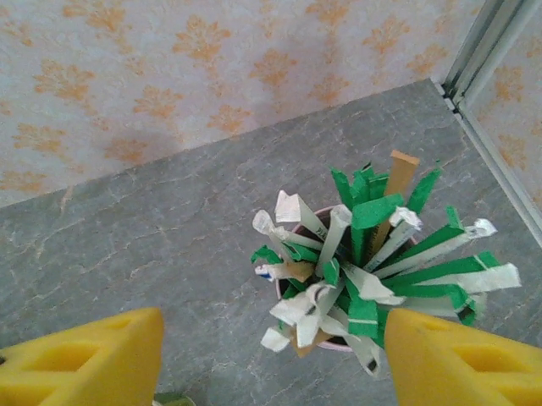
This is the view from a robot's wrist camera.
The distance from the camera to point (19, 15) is 266 millimeters.
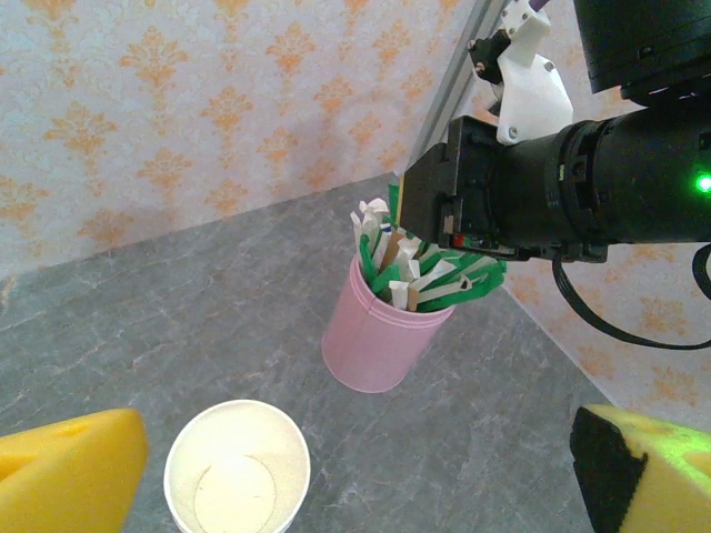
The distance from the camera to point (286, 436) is 302 millimeters.
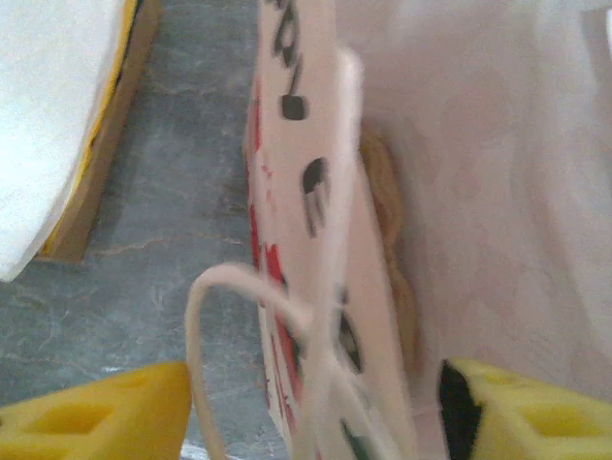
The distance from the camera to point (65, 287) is 281 millimeters.
